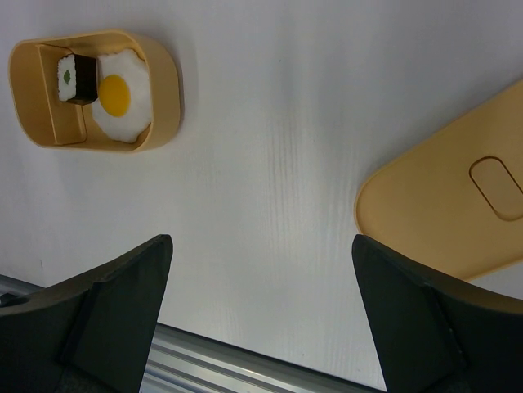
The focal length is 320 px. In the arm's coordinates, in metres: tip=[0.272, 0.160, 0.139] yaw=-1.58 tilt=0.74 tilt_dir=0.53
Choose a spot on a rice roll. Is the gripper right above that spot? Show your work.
Rice roll: pixel (77, 69)
Where the gripper would land: (329, 188)
Offset right in the picture ≈ -0.232 m
Offset up in the picture ≈ 0.102 m
Picture right, in the arm's axes = (cos(yaw), sin(yaw)) = (cos(-1.58), sin(-1.58)) = (-0.009, -1.000)
Picture up, in the arm's axes = (-sin(yaw), cos(yaw)) = (1.000, -0.009)
Move = offset right × picture right + offset up × picture up = -0.232 × (-0.009, -1.000) + 0.102 × (1.000, -0.009) = (0.104, 0.231) m
Goal = tip + move = (0.272, 0.160) + (0.104, 0.231) = (0.376, 0.391) m
Length of the move = √(0.104² + 0.231²) = 0.253 m
Lined up (within 0.02 m)? 0.253 ≥ 0.02, so no
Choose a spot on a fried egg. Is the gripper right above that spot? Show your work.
Fried egg: pixel (122, 108)
Where the gripper would land: (329, 188)
Offset right in the picture ≈ -0.202 m
Offset up in the picture ≈ 0.066 m
Picture right, in the arm's axes = (cos(yaw), sin(yaw)) = (cos(-1.58), sin(-1.58)) = (-0.009, -1.000)
Picture up, in the arm's axes = (-sin(yaw), cos(yaw)) = (1.000, -0.009)
Move = offset right × picture right + offset up × picture up = -0.202 × (-0.009, -1.000) + 0.066 × (1.000, -0.009) = (0.068, 0.201) m
Goal = tip + move = (0.272, 0.160) + (0.068, 0.201) = (0.340, 0.361) m
Length of the move = √(0.068² + 0.201²) = 0.212 m
Lined up (within 0.02 m)? 0.212 ≥ 0.02, so no
